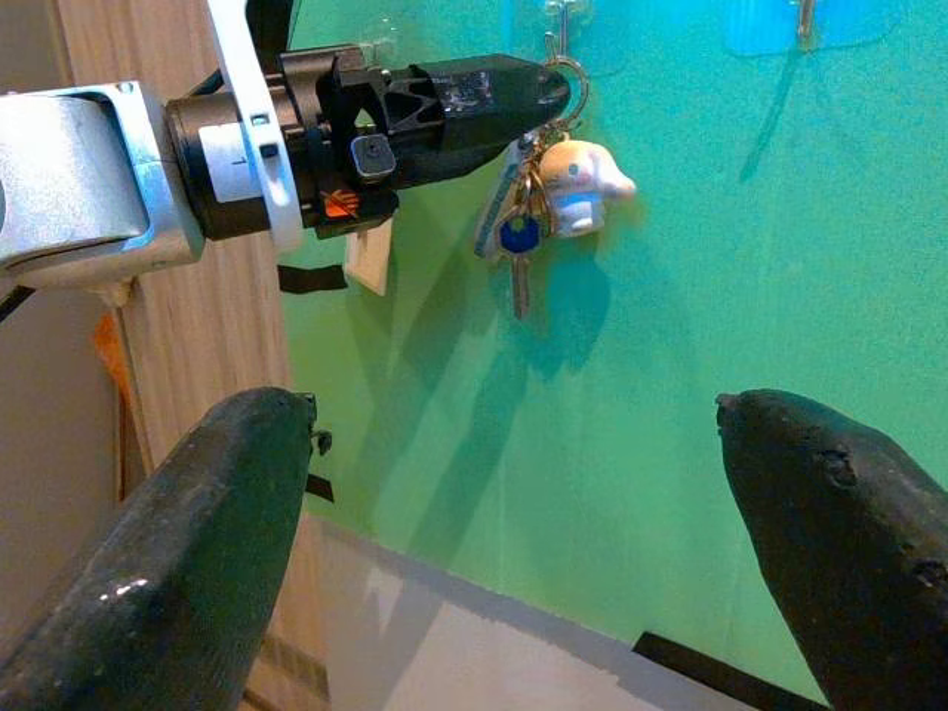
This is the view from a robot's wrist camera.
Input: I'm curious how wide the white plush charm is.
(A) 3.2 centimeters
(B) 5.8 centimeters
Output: A
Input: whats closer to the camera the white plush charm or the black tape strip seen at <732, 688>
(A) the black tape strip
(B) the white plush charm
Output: B
